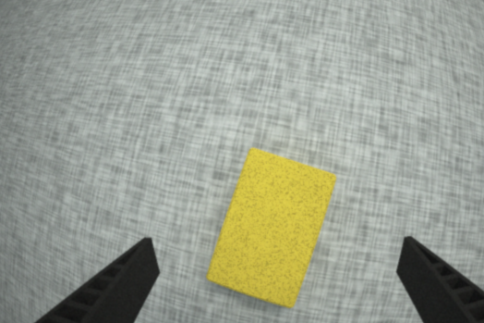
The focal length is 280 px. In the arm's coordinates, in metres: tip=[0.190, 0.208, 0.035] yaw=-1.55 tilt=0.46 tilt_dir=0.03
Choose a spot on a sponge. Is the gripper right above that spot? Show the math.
Sponge: at (271, 228)
Going straight down, the gripper lands at: (278, 237)
Offset right in the picture ≈ -0.005 m
Offset up in the picture ≈ 0.007 m
Picture right, in the arm's axes = (cos(yaw), sin(yaw)) = (cos(-1.55), sin(-1.55)) = (0.021, -1.000)
Picture up, in the arm's axes = (-sin(yaw), cos(yaw)) = (1.000, 0.021)
Move = offset right × picture right + offset up × picture up = -0.005 × (0.021, -1.000) + 0.007 × (1.000, 0.021) = (0.007, 0.005) m
Goal = tip + move = (0.190, 0.208) + (0.007, 0.005) = (0.197, 0.213) m
Length of the move = √(0.007² + 0.005²) = 0.009 m
Lined up (within 0.02 m)? 0.009 < 0.02, so yes
